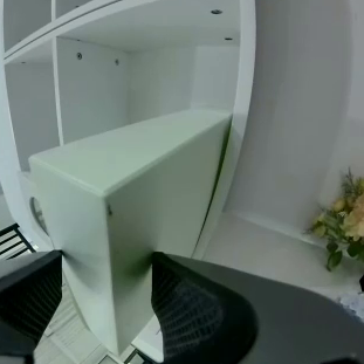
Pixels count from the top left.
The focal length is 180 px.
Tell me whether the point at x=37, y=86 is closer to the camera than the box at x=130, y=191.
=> Nope.
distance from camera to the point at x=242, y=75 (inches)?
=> 7.2
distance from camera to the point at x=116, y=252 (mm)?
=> 70
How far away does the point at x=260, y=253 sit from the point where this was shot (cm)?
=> 50.2
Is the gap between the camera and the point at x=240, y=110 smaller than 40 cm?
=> Yep.
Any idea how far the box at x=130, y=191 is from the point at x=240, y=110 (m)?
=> 0.178
